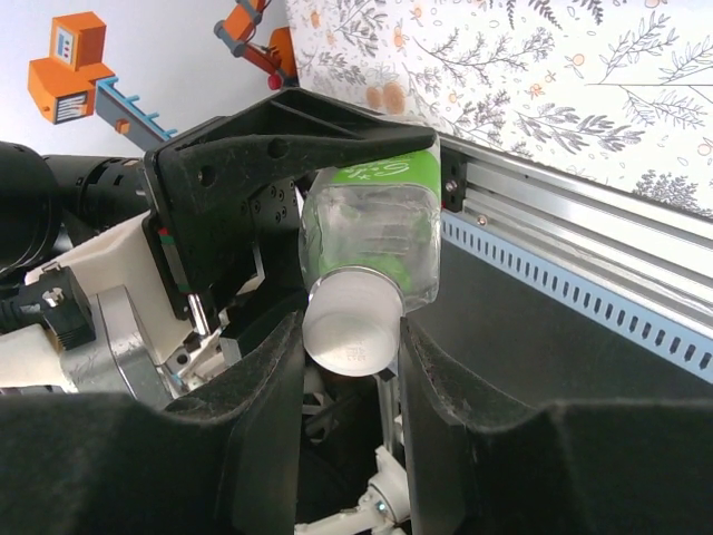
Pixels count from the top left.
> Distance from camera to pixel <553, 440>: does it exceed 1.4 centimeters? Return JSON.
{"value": true}
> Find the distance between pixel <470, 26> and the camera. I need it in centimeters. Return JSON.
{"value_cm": 39}
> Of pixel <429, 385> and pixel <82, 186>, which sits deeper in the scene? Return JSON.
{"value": "pixel <82, 186>"}
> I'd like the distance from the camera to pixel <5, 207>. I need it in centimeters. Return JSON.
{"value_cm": 17}
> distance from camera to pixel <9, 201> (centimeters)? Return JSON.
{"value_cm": 17}
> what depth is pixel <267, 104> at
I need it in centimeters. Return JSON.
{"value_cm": 20}
